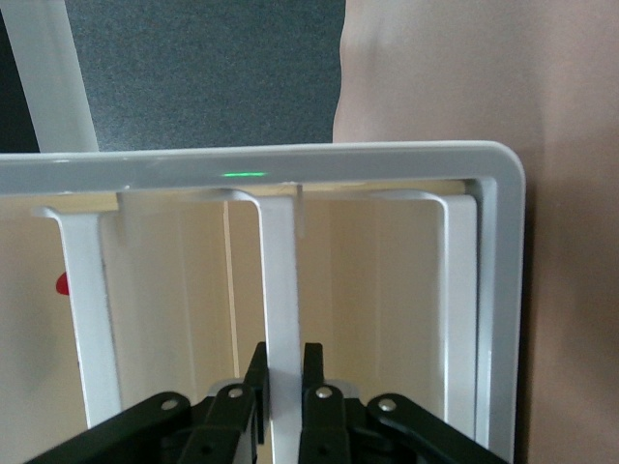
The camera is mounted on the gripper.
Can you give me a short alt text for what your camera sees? Black gripper fingers sit on either side of a white bar in a rounded white frame.
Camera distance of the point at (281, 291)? 12.5 cm
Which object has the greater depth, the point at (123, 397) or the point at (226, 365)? The point at (226, 365)
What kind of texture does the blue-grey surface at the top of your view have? fine, speckled, carpet-like
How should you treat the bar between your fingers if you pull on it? Grip firmly and pull gently
